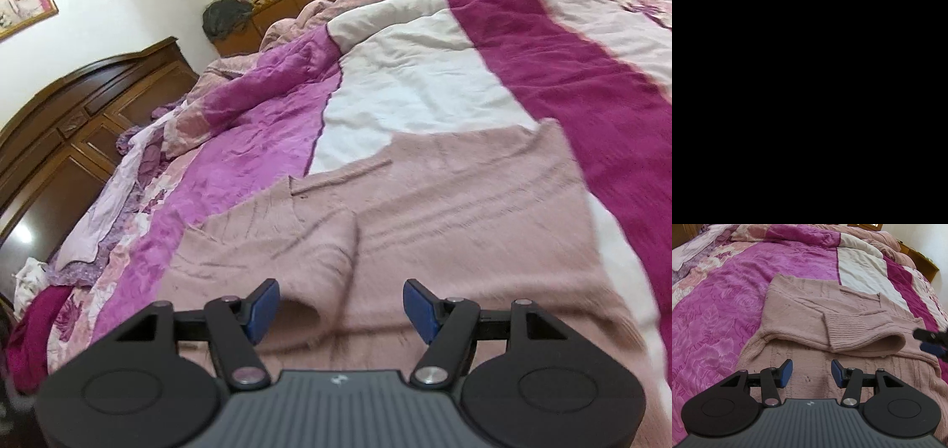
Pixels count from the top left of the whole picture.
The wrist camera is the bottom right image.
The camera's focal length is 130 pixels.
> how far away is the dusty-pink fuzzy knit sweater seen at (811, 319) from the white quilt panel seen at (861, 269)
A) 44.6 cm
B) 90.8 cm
A
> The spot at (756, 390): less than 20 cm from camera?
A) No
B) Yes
B
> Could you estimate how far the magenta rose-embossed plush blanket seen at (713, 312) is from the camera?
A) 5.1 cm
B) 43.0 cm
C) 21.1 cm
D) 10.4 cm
C
